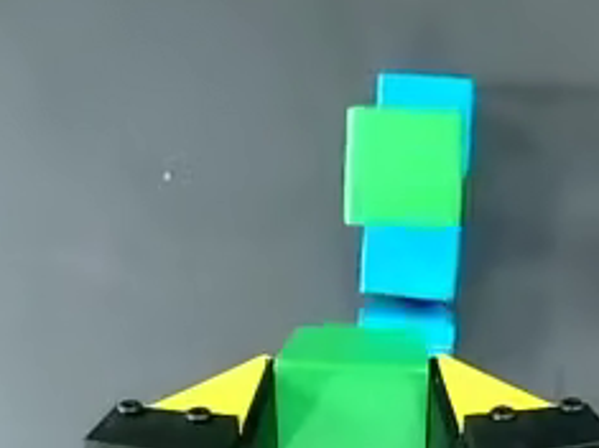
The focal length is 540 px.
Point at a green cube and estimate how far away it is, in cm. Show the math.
Pixel: (401, 166)
Edge pixels: (345, 166), (460, 166)
Size in pixels = 460 - 345 = 115 px
True size ≈ 2.9 cm
Depth = focal length × true size / size in pixels = 540 × 2.9 / 115 = 13.6 cm
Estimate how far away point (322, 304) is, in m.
0.20
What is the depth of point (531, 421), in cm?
7.0
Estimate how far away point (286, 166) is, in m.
0.20
